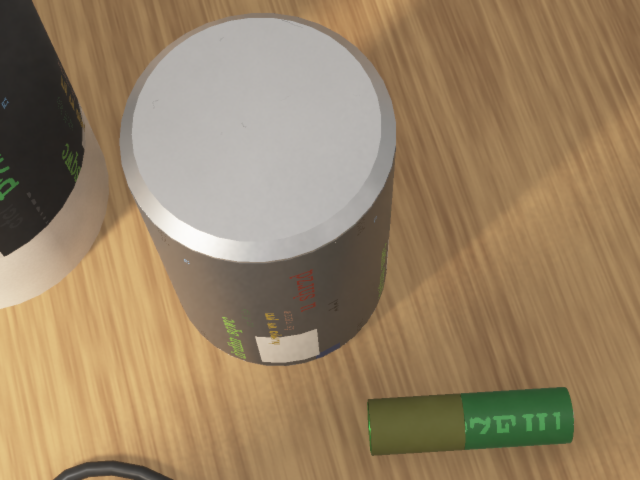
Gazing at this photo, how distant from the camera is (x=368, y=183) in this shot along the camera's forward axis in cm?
30.0

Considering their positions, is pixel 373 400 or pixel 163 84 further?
pixel 373 400

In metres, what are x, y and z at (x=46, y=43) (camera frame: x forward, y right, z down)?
(0.339, -0.080, -0.057)

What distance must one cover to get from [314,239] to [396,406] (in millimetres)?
96

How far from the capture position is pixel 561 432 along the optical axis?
37.0 centimetres

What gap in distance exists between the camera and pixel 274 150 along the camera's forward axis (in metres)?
0.303

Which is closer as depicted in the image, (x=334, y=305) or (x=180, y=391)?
(x=334, y=305)

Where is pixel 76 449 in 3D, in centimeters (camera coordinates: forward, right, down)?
(38.7, -8.1, 7.0)

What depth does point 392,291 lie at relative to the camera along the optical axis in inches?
15.92

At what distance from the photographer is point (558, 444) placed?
15.10 inches

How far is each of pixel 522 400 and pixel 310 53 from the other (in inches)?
5.31

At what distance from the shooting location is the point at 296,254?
0.297 metres

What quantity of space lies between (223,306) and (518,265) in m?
0.120

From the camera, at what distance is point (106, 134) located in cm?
43.0

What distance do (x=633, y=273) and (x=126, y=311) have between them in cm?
17.7

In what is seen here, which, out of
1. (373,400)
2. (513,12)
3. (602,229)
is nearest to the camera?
(373,400)

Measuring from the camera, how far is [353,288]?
1.136ft
